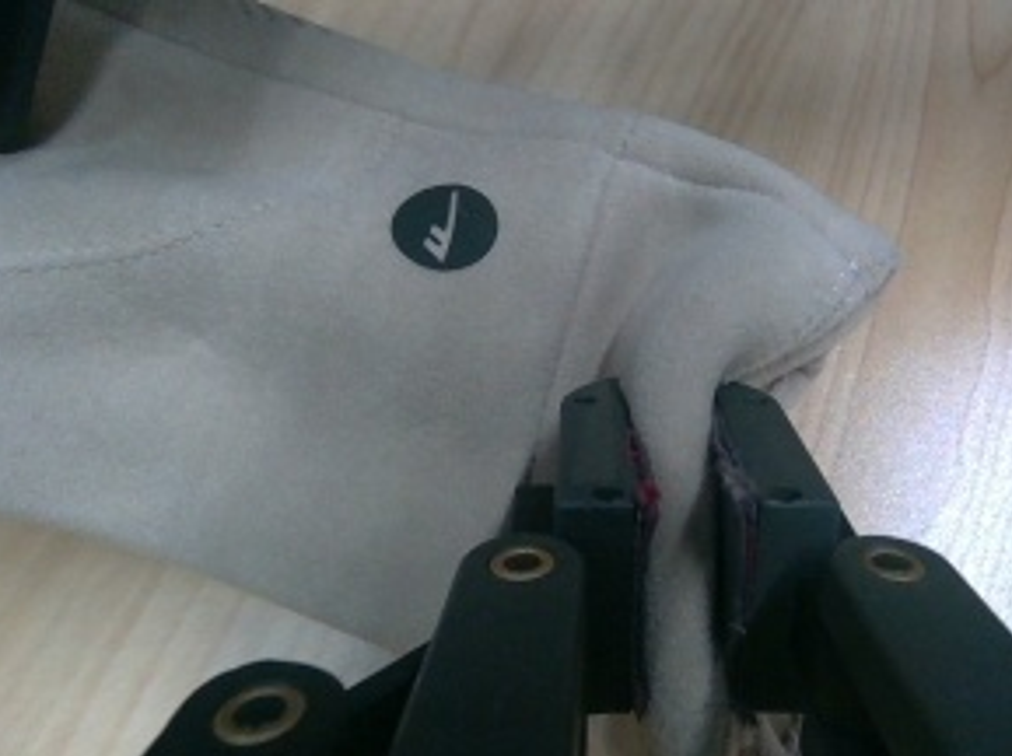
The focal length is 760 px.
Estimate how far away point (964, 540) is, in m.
0.14
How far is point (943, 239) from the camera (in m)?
0.16
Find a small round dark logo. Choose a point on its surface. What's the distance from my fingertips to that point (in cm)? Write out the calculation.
Where the fingertips would meet: at (656, 471), depth ≈ 11.4 cm
Small round dark logo: at (446, 225), depth ≈ 14.3 cm
Forward = object depth - fingertip depth = 14.3 - 11.4 = 2.9 cm
Right of the fingertips ≈ -3.7 cm
Down from the fingertips ≈ -4.4 cm
Distance = sqrt(forward^2 + right^2 + down^2) = sqrt(2.9^2 + (-3.7)^2 + (-4.4)^2) = 6.4 cm
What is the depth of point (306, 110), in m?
0.16
